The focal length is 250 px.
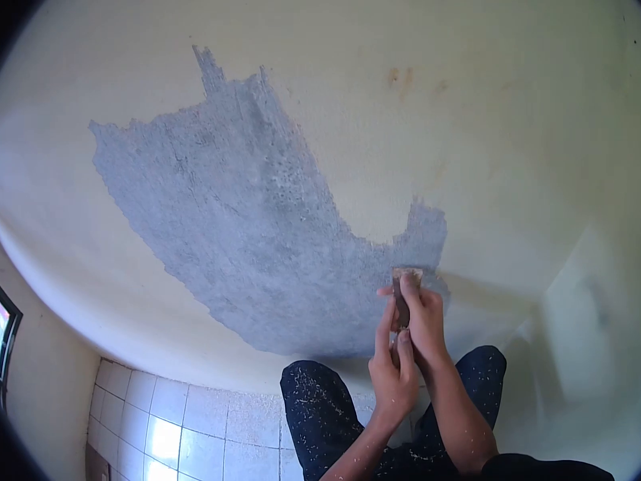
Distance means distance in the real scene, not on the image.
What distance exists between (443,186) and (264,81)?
0.23 m

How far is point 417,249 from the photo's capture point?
0.34 meters

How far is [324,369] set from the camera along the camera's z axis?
1.918ft

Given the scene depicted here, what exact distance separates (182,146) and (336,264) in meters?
0.27

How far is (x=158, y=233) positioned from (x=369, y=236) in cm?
33.4

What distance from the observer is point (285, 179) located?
0.909ft

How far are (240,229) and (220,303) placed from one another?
225mm

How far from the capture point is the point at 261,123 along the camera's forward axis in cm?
23.2

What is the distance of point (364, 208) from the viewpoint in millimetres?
300

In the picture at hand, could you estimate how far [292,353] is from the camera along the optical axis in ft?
2.15

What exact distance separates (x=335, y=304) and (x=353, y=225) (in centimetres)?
19.2

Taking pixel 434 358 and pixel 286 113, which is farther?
pixel 434 358

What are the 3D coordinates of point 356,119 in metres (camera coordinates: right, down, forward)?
(0.034, -0.121, 0.224)

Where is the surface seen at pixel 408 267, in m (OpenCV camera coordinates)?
(0.135, 0.042, 0.364)

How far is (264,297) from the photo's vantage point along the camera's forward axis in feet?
1.46

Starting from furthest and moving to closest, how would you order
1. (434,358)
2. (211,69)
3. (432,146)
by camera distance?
(434,358) > (432,146) > (211,69)

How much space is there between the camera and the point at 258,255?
368mm

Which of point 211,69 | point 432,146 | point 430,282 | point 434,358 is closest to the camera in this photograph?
point 211,69

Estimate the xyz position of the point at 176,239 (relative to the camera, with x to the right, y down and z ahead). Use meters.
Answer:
(-0.233, 0.000, 0.350)

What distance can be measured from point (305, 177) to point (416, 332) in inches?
10.06

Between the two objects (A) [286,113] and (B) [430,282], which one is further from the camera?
(B) [430,282]

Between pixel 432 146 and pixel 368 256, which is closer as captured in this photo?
pixel 432 146

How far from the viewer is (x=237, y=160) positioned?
10.31 inches
